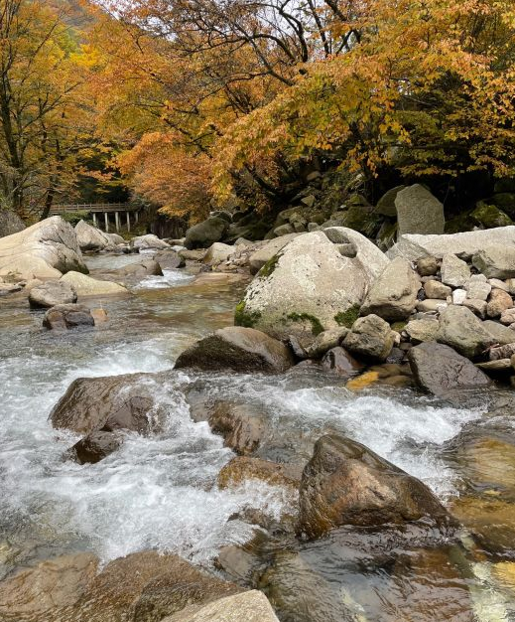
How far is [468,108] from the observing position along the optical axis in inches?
350

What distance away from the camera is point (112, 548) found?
3041 mm

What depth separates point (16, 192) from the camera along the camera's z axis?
18.2 metres

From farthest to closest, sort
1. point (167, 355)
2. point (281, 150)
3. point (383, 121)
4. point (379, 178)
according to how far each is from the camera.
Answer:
point (281, 150)
point (379, 178)
point (383, 121)
point (167, 355)

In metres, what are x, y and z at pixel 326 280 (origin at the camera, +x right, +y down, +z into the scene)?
(1.07, -0.47, 7.09)

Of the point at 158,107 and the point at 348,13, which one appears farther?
the point at 158,107

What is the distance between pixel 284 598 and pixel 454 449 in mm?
2320

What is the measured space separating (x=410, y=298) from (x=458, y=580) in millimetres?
4508

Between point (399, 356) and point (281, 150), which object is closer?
point (399, 356)

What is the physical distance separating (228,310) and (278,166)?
1007 centimetres

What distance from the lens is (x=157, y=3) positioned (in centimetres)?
1205

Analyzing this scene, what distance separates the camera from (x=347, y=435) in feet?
14.4

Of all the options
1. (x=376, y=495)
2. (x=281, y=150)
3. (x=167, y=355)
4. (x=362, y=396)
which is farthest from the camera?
(x=281, y=150)

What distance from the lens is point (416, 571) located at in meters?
2.63

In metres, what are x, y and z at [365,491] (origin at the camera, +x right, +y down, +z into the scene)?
(0.70, 1.17, 2.98)

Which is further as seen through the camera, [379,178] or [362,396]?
[379,178]

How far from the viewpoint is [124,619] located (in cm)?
243

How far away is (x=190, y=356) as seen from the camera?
6.20m

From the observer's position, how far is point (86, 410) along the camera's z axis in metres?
4.85

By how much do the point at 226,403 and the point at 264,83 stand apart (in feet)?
39.8

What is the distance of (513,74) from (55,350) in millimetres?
8525

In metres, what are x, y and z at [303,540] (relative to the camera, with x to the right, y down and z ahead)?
(0.30, 1.48, 2.97)

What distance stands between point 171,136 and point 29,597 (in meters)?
14.5
